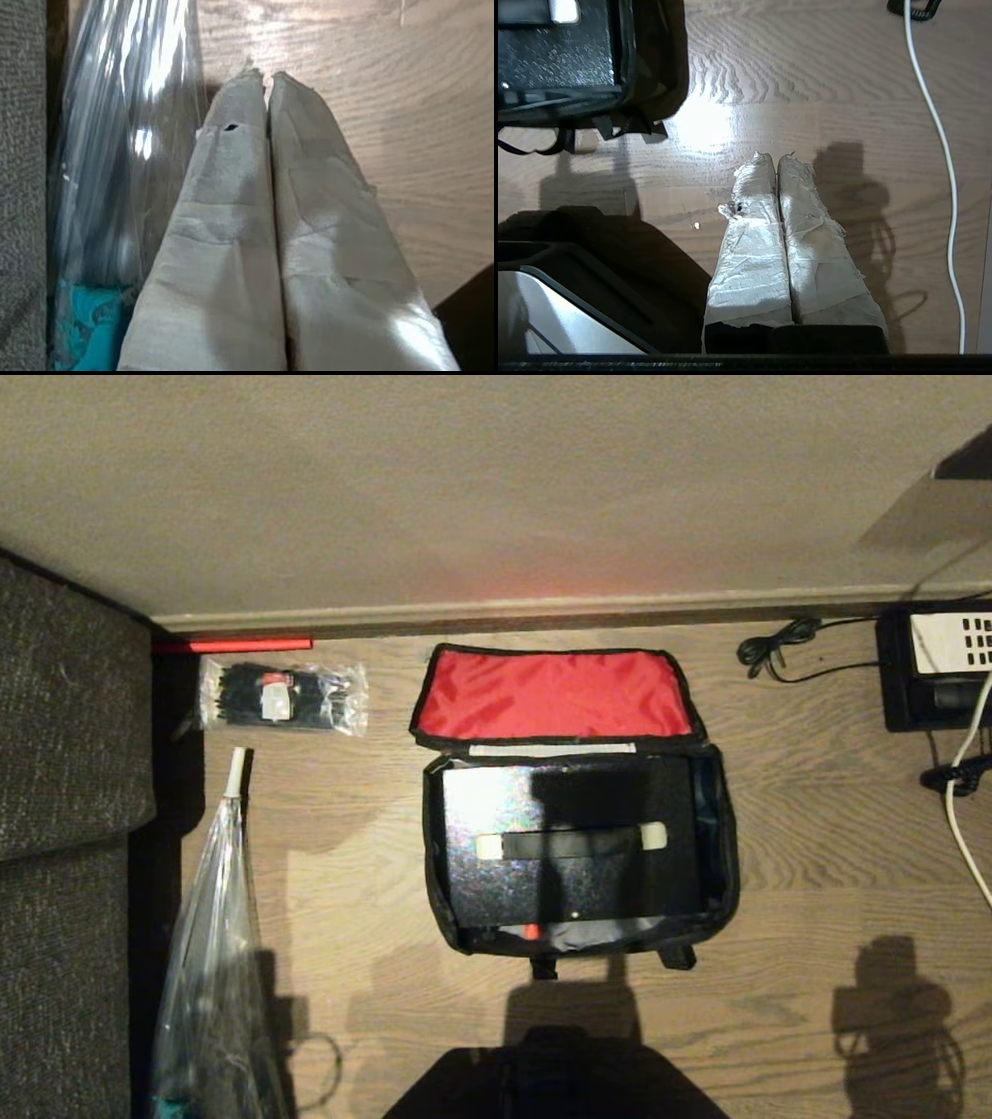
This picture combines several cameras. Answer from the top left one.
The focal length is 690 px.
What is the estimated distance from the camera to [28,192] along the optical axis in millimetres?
404

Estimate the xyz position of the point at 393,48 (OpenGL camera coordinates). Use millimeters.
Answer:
(116, 110, -559)

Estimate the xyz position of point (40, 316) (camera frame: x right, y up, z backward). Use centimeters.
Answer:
(-13.4, -8.4, -44.9)

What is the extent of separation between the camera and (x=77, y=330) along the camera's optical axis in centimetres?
49.9

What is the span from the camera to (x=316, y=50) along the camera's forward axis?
55.8 centimetres

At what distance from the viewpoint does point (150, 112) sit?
0.520m

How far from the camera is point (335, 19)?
1.816ft

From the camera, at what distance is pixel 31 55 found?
397 mm

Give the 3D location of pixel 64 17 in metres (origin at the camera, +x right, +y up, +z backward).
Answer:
(-0.149, 0.136, -0.546)

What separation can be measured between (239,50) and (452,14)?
0.171 m

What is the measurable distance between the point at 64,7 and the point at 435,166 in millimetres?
329

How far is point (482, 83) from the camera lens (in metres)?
0.567

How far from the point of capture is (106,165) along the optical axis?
1.673 ft

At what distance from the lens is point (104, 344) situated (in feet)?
1.640
